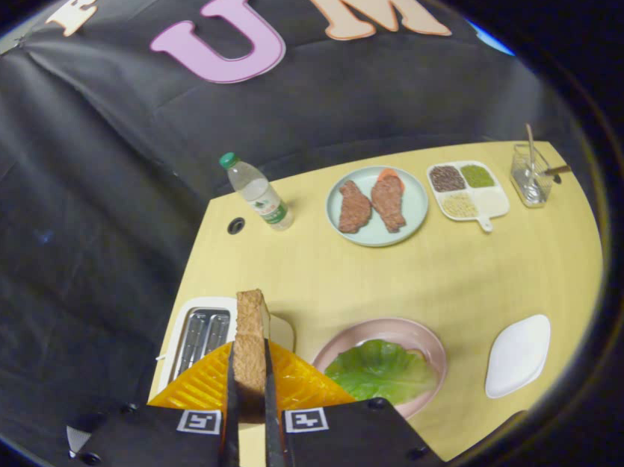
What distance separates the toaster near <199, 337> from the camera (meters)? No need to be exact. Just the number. 0.26
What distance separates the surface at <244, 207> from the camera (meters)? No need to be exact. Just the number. 0.67
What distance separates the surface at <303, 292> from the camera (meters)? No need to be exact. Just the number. 0.44
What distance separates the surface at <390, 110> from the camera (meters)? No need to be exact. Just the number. 0.57
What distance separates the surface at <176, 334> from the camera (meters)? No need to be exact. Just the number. 0.27
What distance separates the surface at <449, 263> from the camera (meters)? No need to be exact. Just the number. 0.37
